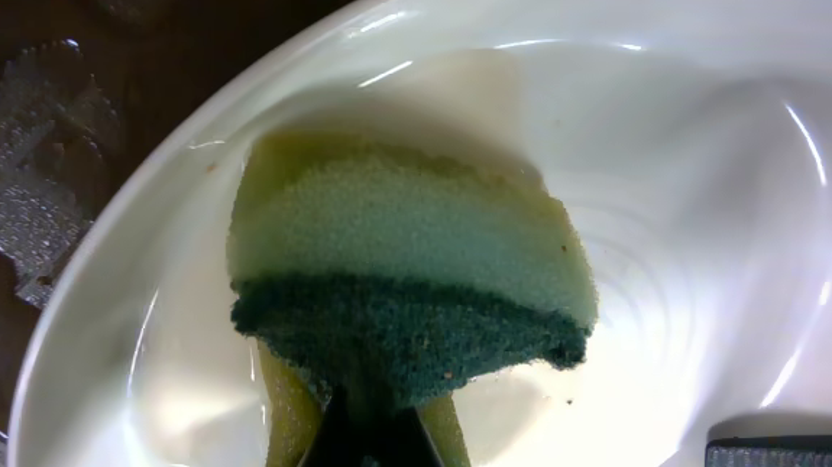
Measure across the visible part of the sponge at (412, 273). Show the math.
Physical size ≈ 4.3 cm
Endpoints: (388, 383), (438, 156)
Apparent size = √((438 - 388)² + (383 - 156)²) = 232 px
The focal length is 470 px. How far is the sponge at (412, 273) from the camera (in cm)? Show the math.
Depth = focal length × physical size / apparent size = 470 × 4.3 / 232 = 8.7 cm
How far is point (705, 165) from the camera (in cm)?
10.6
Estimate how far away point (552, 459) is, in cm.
13.7
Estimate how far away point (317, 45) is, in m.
0.072
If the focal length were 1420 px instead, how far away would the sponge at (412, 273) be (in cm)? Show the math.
Depth = focal length × physical size / apparent size = 1420 × 4.3 / 232 = 26.3 cm
